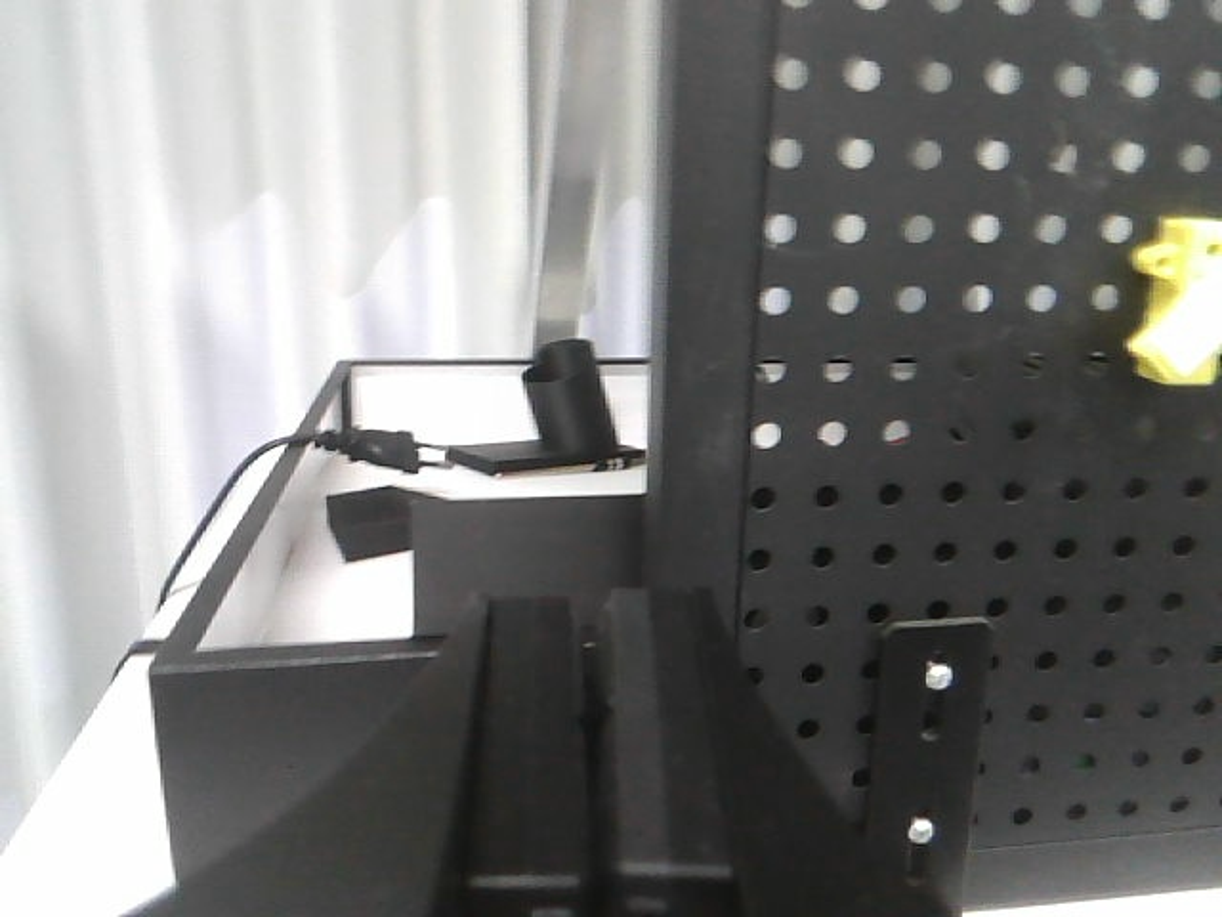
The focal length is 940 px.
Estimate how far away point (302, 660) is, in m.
0.26
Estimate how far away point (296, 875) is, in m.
0.06
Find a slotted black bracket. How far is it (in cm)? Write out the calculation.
Location: (936, 660)
Edges: (872, 756), (977, 766)
Size in the image = sqrt((977 - 872)**2 + (766 - 756)**2) = 105 px
True size ~ 2.9 cm
Distance from the camera = focal length * true size / size in the image = 940 * 2.9 / 105 = 26.0 cm
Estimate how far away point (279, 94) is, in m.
0.89
